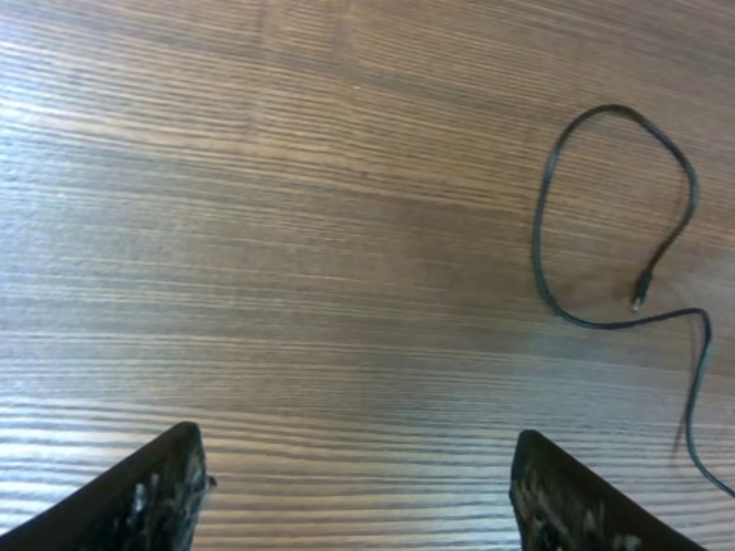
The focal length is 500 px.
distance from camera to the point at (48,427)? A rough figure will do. 9 in
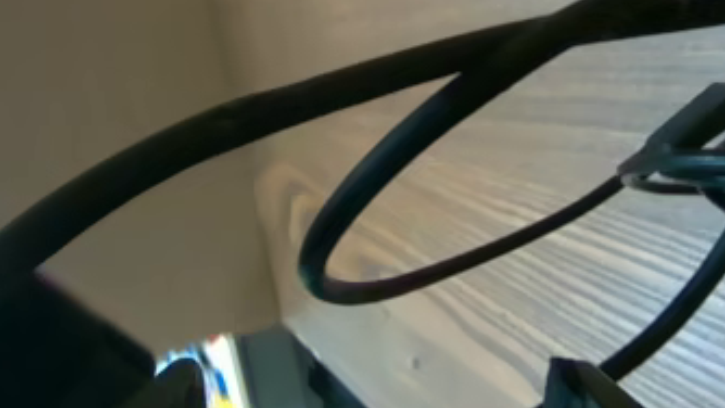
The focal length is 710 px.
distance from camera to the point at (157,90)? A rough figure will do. 32 in
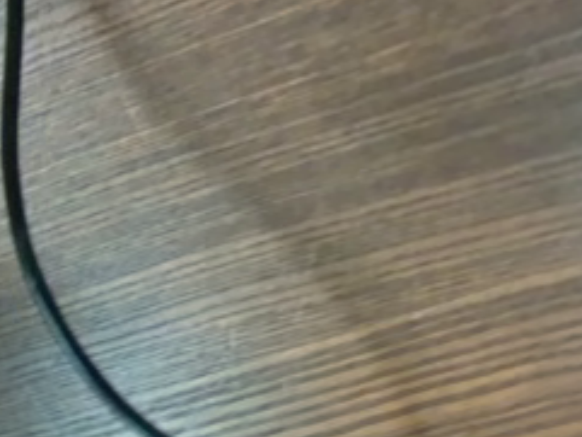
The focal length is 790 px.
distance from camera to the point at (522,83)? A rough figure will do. 7 in
